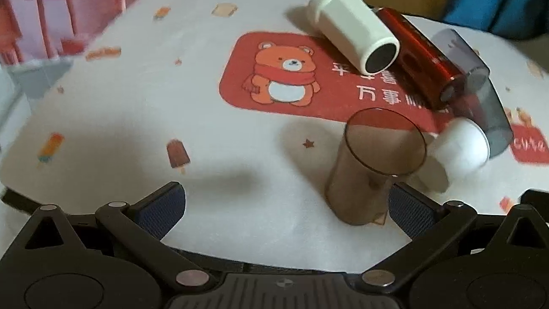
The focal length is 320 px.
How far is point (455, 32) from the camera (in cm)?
43.4
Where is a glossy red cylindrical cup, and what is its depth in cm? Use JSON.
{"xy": [417, 58], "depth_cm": 40.6}
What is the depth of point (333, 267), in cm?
24.7
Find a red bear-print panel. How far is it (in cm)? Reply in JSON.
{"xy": [290, 76], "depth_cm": 42.1}
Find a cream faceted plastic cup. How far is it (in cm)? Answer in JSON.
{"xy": [352, 32], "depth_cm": 40.8}
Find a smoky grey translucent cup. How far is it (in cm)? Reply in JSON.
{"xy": [477, 94], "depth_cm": 33.7}
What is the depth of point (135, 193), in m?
0.277
